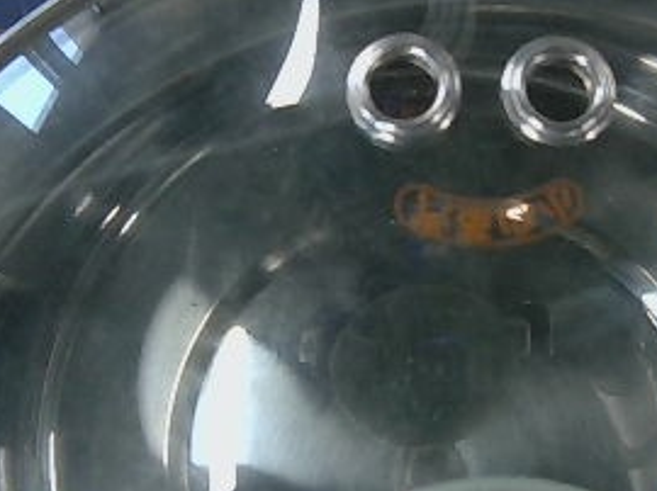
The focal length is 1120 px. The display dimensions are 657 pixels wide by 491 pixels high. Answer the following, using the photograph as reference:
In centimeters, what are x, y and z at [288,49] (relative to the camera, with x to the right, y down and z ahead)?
(-0.7, -3.3, 18.9)

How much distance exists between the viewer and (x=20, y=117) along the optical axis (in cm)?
17.9

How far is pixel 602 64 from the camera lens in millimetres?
192

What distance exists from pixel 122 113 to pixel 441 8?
0.055 meters

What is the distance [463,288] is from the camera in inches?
9.02

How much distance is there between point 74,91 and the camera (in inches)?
7.11

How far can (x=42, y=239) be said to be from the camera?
195 millimetres

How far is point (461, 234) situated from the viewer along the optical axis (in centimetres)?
22.4

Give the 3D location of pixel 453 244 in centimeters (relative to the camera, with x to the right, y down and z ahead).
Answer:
(2.5, 0.0, 22.5)

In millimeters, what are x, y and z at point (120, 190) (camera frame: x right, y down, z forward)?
(-36, -9, 198)

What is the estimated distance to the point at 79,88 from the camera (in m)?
0.180

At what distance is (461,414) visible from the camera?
23.7 centimetres

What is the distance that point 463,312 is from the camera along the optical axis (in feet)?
0.759
